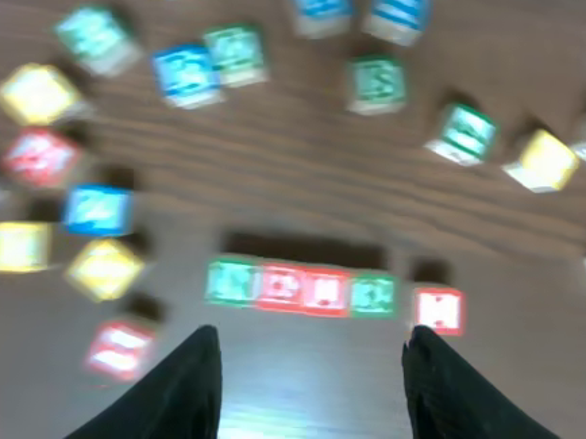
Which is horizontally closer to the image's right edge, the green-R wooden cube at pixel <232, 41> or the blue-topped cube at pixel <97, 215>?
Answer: the green-R wooden cube
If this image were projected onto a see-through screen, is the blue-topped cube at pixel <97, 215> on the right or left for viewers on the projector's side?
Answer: left
